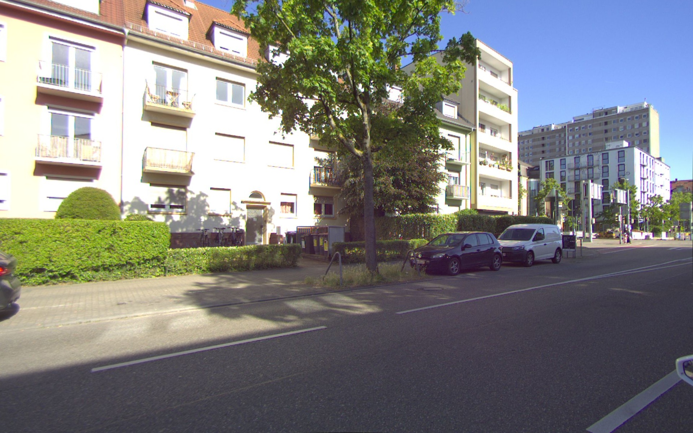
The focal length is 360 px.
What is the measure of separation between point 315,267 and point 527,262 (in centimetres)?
913

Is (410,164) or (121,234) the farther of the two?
(410,164)

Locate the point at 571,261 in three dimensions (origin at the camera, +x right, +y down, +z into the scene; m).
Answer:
(10.31, 1.89, 16.48)

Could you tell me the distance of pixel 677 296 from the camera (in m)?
7.44

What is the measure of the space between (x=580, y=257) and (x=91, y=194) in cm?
2356

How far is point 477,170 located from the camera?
1277 inches

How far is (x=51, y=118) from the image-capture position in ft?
62.7

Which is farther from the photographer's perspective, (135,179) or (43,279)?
(135,179)

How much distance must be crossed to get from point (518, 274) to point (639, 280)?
3114mm

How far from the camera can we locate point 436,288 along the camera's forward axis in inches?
353

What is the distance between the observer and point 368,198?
36.2ft

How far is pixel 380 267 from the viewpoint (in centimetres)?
1175

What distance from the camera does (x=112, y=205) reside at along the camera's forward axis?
15.1 m

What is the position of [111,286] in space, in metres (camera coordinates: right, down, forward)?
(-6.14, 1.68, 9.18)

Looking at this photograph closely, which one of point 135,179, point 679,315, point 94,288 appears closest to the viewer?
point 679,315

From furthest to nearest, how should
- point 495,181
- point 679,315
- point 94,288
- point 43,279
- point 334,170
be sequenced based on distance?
point 495,181 → point 334,170 → point 43,279 → point 94,288 → point 679,315

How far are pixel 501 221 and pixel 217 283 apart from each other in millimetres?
19414

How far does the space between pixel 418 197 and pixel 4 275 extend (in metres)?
18.5

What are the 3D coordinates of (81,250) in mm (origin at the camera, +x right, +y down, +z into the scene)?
(-7533, 865, 9993)

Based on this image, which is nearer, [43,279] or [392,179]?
[43,279]

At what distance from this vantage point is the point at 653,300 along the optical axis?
7029 millimetres

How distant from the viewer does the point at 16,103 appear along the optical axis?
48.8 ft

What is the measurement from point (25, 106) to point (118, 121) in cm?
330
